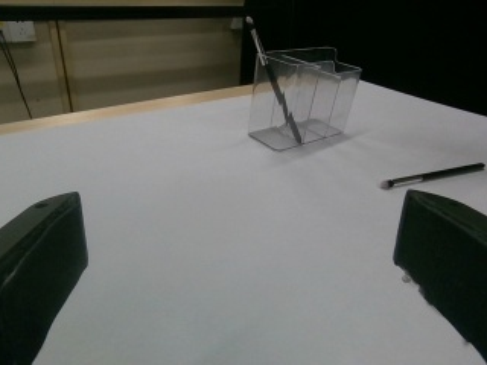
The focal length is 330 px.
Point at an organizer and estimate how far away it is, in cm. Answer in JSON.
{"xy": [317, 79], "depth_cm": 36.1}
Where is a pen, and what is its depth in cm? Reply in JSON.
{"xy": [393, 183], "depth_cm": 33.0}
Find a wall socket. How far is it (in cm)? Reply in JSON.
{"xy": [17, 31], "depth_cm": 120.3}
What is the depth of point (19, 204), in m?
0.277
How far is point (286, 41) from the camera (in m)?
1.418
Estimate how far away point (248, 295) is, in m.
0.211
